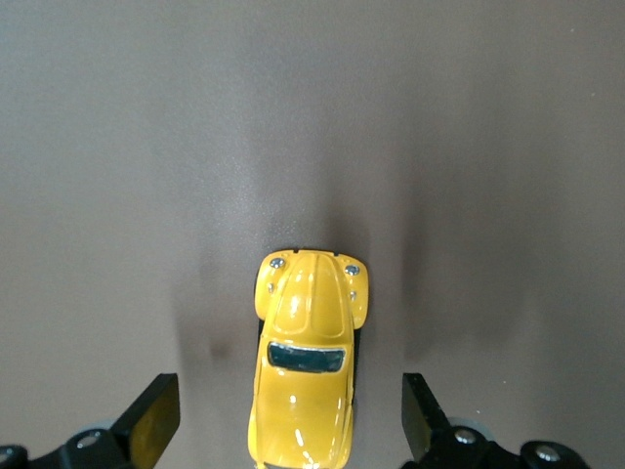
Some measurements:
What is the distance between the camera and pixel (510,364) (centimeters)? Leave out the unit.
Answer:
17.1
Report the depth value at pixel (303,166). (Unit: centimeters) Leave out the unit.
Answer:
16.4
What depth does the camera see pixel (529,61) at (centimeters)? Leave out the unit.
Answer:
15.6
How far away from the viewer does pixel (87,419) sit (centimeters)? Leave out the unit.
Answer:
18.0
Could you estimate how far pixel (400,53) is from the camera (centimeters)? Leave out the unit.
Answer:
15.7
What distance separates pixel (303,166) from pixel (400,53) (centimeters)? Leave out the unit.
Answer:
6.2
What's the camera depth reading for pixel (364,415) (centimeters)? Leave out the unit.
Answer:
17.7
